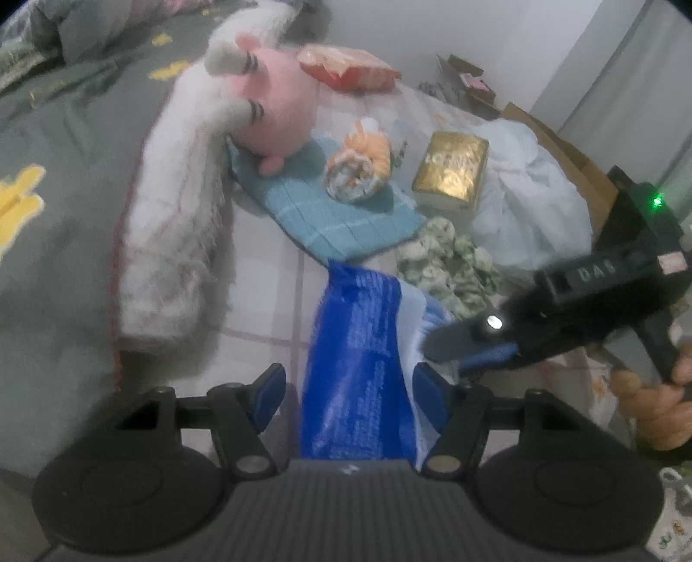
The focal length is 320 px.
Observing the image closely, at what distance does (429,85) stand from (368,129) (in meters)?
1.795

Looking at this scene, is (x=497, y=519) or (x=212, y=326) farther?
(x=212, y=326)

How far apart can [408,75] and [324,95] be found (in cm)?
171.7

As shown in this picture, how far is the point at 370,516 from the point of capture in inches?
1.77

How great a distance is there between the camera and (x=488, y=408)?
0.277 ft

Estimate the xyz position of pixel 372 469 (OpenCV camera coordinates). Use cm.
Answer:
(0.4, 3.6, 5.8)

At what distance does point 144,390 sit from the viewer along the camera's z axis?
129mm

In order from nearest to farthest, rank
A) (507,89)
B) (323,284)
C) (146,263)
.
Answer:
(146,263), (323,284), (507,89)

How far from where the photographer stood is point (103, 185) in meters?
0.114

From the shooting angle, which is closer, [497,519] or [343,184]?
[497,519]

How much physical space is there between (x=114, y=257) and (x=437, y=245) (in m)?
0.200

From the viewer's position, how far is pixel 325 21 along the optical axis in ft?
4.437

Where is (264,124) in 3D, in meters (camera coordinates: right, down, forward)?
(-0.061, -0.117, 0.196)

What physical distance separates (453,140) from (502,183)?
0.191ft

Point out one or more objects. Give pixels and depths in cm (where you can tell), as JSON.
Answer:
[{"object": "light blue towel", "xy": [332, 216], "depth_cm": 23.5}, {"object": "pale plastic bag", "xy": [527, 204], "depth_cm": 24.4}, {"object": "blue-and-white soft pack", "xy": [359, 367], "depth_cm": 14.4}, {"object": "cardboard box", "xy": [574, 160]}, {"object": "gold box", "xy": [451, 171], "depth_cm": 24.7}, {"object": "small orange plush", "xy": [360, 167], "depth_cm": 24.0}]

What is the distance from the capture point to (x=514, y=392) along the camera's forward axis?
0.736 feet

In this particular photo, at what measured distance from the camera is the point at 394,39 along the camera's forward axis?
4.844 ft

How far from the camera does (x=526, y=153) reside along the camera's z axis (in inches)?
10.63
